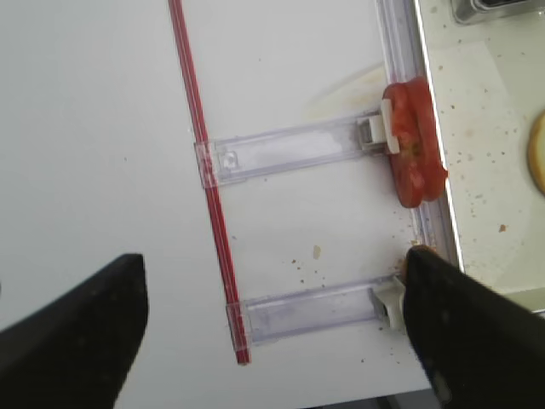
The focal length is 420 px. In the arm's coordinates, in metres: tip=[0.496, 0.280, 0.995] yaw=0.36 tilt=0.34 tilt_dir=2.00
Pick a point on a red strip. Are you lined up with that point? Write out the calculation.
Red strip: pixel (180, 30)
Going straight down, the gripper lands at: (278, 207)
Offset right in the image: about -0.079 m
Offset up in the image: about 0.146 m
Image right, in the arm's axes = (cos(yaw), sin(yaw)) = (cos(0.36), sin(0.36)) = (0.936, 0.352)
Image up, in the arm's axes = (-sin(yaw), cos(yaw)) = (-0.352, 0.936)
Move = offset right * image right + offset up * image up = -0.079 * (0.936, 0.352) + 0.146 * (-0.352, 0.936) = (-0.125, 0.109) m
Goal = tip + move = (0.496, 0.280) + (-0.125, 0.109) = (0.371, 0.389) m
Length of the move = sqrt((-0.125)^2 + 0.109^2) = 0.166 m
Lined up (within 0.02 m)? 0.166 >= 0.02, so no
